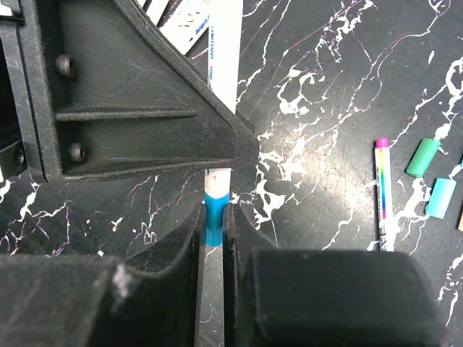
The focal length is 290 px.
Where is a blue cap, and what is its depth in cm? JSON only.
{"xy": [444, 187], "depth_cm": 21.6}
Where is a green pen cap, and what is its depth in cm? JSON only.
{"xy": [428, 147], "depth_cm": 21.7}
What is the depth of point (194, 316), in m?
0.08
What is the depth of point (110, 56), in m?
0.10
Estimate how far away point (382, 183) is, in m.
0.22
